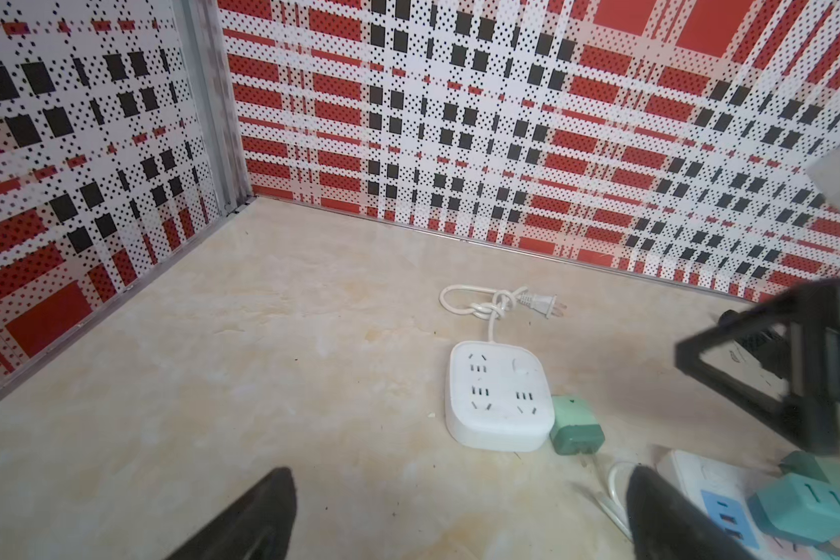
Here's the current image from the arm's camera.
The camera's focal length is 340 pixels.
[request] To line up with the blue socket block at (803, 510), should the gripper head left or head right?
1. right
2. left
[reply] 1
[request] In this image, should the gripper shift left or right to widen the gap between itself and the white power strip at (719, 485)?
1. left
2. right
[reply] 1
